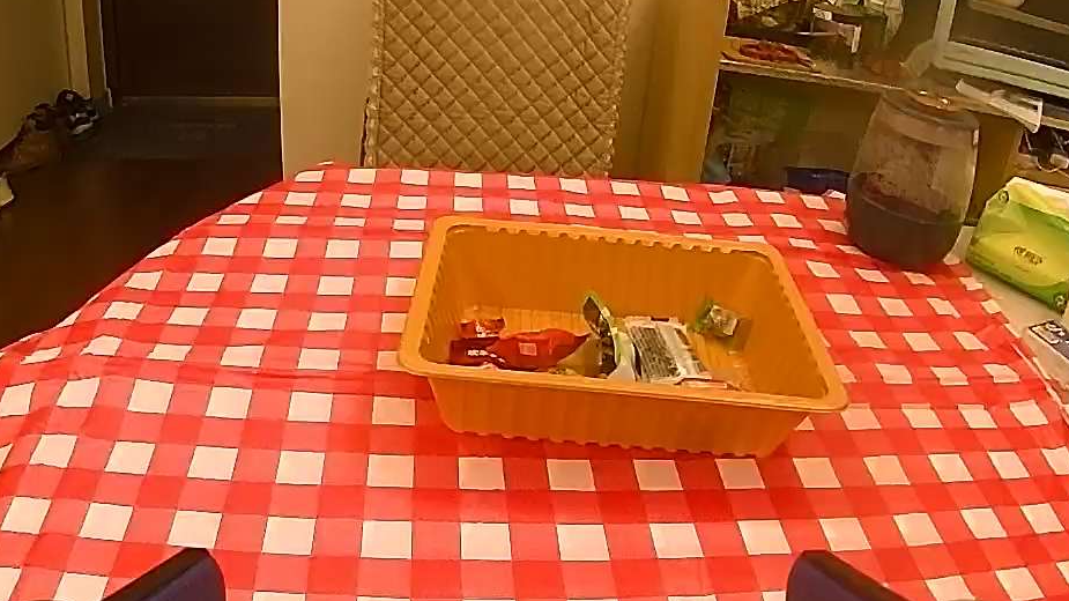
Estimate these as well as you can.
With the camera held level facing north, which way from centre lies the orange tray near column 771, row 299, west or east?
east

Is the orange tray near column 771, row 299 closer to the image's left edge than to its right edge?
no

